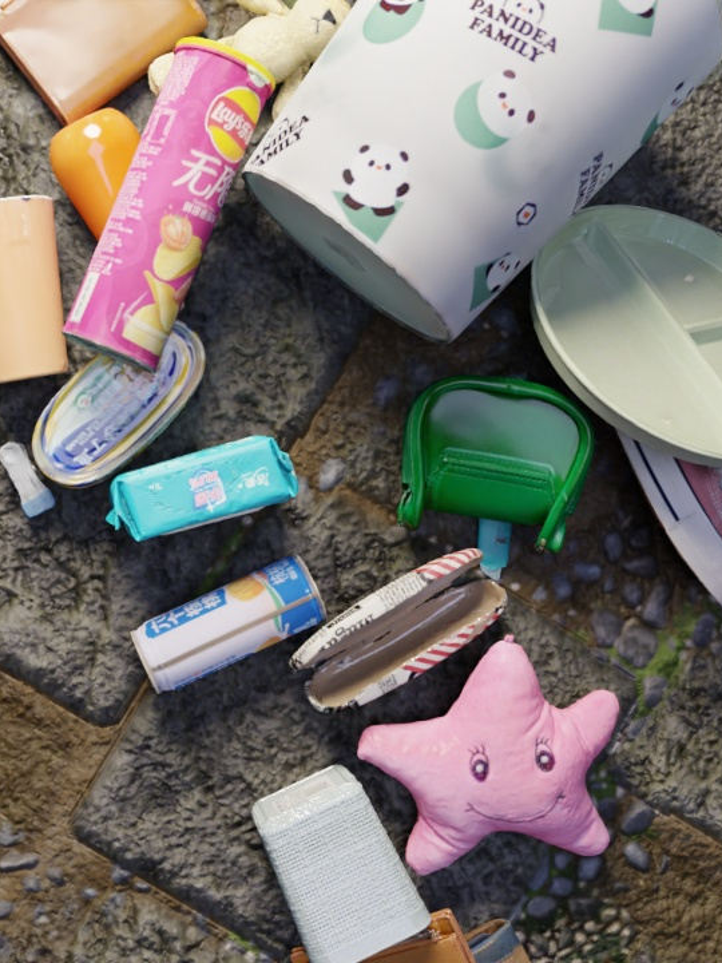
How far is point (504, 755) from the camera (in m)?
0.850
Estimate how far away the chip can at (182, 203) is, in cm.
81.9
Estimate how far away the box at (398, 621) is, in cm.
88.9
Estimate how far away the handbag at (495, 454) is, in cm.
87.9
